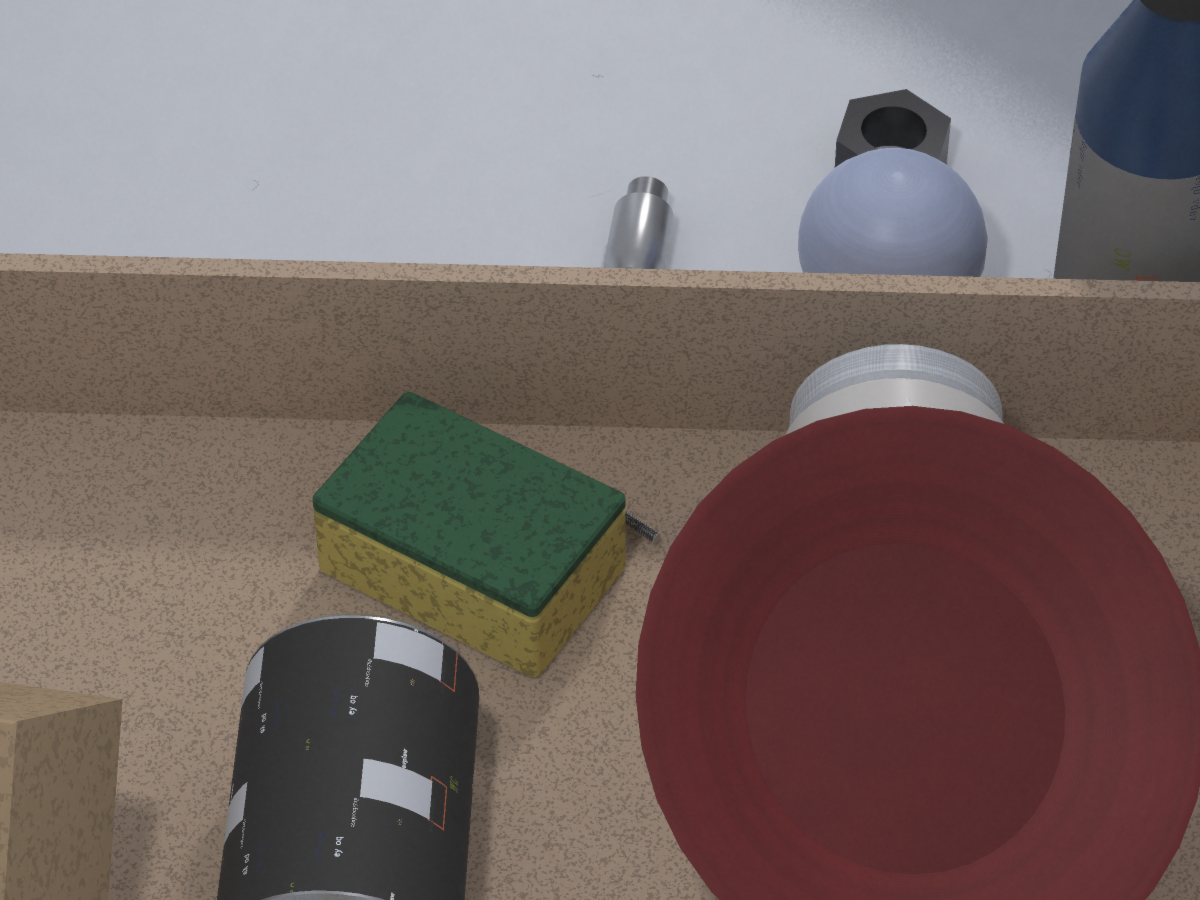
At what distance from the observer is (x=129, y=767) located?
1.158 m

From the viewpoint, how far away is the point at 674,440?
1.248m

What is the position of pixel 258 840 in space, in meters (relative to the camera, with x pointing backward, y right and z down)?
(-1.059, -0.101, 0.115)

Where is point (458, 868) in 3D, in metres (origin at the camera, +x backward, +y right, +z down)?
(-1.075, -0.042, 0.125)

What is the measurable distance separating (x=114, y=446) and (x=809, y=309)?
0.811 feet

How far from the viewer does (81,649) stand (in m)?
1.189

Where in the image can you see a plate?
(919, 673)

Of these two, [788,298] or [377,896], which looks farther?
[788,298]

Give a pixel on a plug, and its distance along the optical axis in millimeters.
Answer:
(640, 227), 1289 millimeters

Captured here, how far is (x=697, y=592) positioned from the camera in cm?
108.0

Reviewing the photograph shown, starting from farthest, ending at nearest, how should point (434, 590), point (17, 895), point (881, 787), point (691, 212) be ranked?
1. point (691, 212)
2. point (434, 590)
3. point (881, 787)
4. point (17, 895)

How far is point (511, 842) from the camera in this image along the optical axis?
1.138 m

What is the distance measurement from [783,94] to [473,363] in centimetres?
20.6

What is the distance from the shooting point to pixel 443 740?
3.577 ft

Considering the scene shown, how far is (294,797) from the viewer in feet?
3.487

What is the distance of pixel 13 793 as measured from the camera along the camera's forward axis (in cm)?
100.0

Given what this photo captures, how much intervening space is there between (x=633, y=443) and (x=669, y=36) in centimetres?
21.1

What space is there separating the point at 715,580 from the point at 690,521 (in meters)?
0.021

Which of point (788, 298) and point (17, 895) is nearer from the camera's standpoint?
point (17, 895)
